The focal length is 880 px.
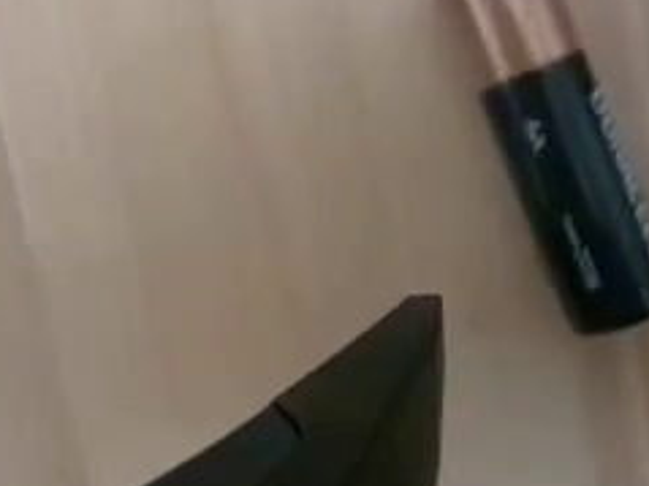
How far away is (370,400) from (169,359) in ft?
0.162

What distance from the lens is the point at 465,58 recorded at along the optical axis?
10.7 centimetres

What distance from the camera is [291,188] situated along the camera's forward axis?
114 mm

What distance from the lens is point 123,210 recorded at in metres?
0.118

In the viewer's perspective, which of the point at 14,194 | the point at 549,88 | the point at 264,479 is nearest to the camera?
the point at 264,479

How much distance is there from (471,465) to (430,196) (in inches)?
1.41

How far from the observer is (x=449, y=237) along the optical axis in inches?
4.39

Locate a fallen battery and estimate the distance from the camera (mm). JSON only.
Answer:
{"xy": [555, 210], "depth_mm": 100}

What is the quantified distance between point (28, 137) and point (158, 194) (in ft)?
0.059

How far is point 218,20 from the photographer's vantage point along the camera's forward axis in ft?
0.368

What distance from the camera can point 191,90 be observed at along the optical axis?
114 millimetres

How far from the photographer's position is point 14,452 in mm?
127

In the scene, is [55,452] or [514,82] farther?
[55,452]

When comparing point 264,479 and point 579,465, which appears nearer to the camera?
point 264,479

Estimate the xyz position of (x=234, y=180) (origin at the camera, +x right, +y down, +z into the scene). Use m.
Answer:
(-0.011, -0.008, 0.115)

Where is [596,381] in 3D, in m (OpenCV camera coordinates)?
(0.035, 0.018, 0.111)

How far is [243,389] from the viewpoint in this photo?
120mm

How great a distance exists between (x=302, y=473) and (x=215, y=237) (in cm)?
5.6
